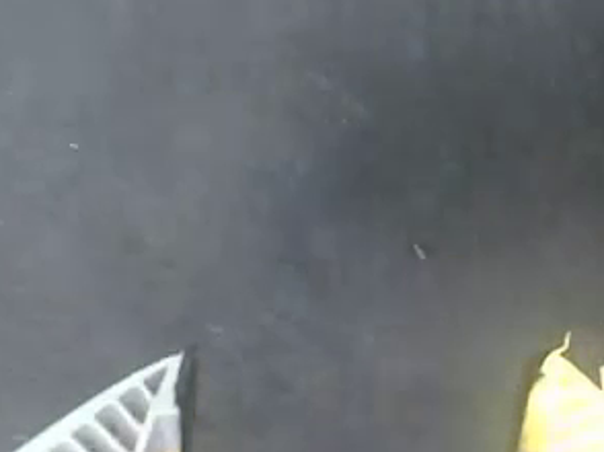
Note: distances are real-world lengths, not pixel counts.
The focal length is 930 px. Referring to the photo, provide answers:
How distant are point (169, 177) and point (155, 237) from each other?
12mm

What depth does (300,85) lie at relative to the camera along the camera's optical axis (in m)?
0.15

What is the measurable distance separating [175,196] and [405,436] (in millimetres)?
67

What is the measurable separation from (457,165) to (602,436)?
0.196ft

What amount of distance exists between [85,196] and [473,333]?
7.5 centimetres

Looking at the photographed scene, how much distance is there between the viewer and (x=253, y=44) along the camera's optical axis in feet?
0.49

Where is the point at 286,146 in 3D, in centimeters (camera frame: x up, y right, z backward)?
(1.3, -0.3, -15.8)

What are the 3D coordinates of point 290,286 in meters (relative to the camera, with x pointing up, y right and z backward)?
(-0.011, -0.002, -0.169)

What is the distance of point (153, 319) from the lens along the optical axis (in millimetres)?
171

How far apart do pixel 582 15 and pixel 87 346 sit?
0.10 metres

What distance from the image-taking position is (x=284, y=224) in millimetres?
163

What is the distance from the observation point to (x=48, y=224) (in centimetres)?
16.3

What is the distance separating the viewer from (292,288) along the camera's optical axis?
16.9cm

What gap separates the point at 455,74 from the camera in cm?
15.3

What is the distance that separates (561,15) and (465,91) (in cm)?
1.9

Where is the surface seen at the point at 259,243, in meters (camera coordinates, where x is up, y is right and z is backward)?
(-0.003, -0.008, -0.165)

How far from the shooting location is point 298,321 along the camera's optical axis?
0.17 metres

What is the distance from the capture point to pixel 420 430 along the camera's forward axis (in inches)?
7.20
